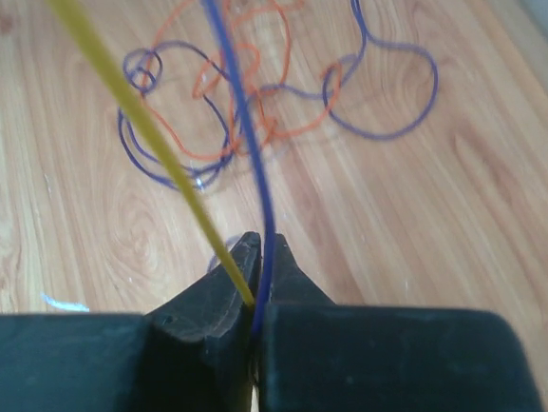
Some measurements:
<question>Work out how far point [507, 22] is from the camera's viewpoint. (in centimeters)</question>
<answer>22.8 centimeters.</answer>
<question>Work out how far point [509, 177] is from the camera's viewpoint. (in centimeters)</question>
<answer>21.7 centimeters.</answer>
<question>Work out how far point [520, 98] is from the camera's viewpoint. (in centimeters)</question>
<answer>22.4 centimeters.</answer>
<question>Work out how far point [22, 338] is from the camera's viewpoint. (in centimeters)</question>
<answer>3.4 centimeters.</answer>
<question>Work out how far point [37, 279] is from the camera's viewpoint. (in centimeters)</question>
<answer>24.7 centimeters.</answer>
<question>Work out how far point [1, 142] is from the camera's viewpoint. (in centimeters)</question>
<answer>27.1 centimeters.</answer>
